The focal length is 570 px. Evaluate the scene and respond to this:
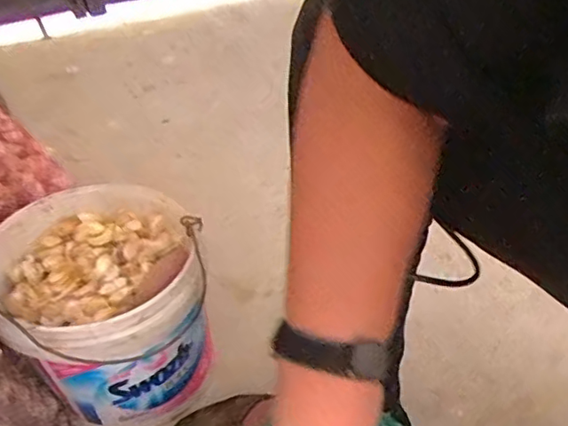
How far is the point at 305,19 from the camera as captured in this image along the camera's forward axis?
453 millimetres

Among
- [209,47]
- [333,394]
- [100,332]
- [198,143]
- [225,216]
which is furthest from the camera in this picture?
[209,47]

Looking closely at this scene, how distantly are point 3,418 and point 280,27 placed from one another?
1.01 m

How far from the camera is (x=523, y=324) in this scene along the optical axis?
68.0 centimetres

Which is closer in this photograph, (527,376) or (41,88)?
(527,376)

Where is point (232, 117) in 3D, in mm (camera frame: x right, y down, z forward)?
(-89, -169, 1078)

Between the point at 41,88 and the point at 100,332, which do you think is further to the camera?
the point at 41,88

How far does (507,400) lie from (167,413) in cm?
39.3

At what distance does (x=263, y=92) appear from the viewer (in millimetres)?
1118

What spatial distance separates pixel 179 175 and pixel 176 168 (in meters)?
0.02

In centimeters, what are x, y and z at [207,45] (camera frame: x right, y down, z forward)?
(-14.8, -33.3, 123.0)

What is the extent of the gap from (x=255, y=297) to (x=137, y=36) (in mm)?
689

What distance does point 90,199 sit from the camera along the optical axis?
0.63m

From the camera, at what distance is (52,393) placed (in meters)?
0.58

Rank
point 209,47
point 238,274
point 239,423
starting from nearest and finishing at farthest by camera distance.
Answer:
point 239,423, point 238,274, point 209,47

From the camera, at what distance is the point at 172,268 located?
1.895ft

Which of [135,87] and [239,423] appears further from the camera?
[135,87]

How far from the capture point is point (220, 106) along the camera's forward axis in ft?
3.58

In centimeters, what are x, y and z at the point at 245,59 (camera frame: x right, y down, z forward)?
(-7.1, -30.3, 120.6)

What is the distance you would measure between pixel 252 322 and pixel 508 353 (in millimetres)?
327

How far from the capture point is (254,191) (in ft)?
3.08

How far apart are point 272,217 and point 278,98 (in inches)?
12.39

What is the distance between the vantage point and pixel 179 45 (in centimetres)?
119.4
